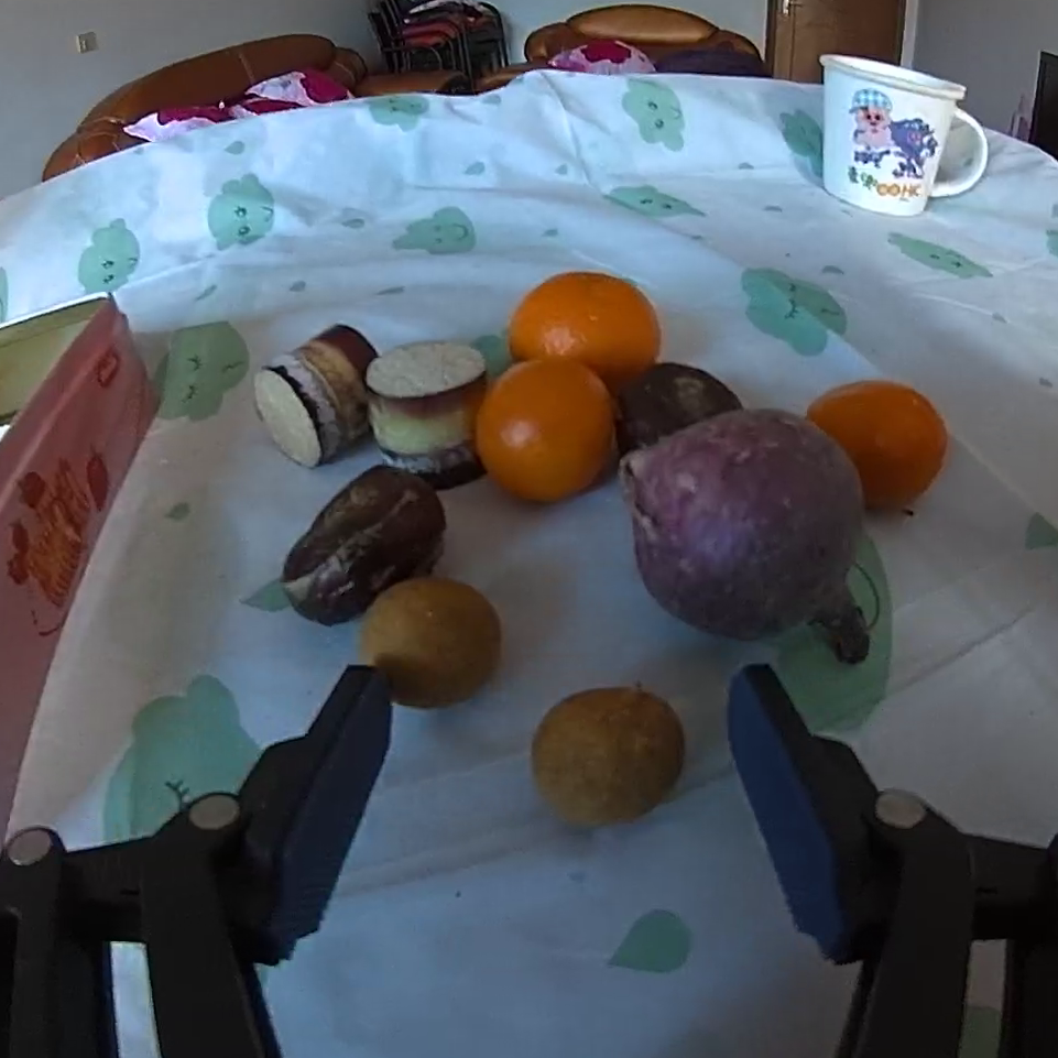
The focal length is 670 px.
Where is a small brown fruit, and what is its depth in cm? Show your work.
Pixel: (606, 755)
Opposite edges: (533, 768), (684, 743)
Size in the image = sqrt((684 - 533)**2 + (768 - 743)**2) = 153 px
True size ~ 2.6 cm
Distance = focal length * true size / size in the image = 670 * 2.6 / 153 = 11.4 cm
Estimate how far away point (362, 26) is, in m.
3.441
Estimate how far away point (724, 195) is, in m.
0.377
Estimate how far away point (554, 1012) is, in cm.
8.8
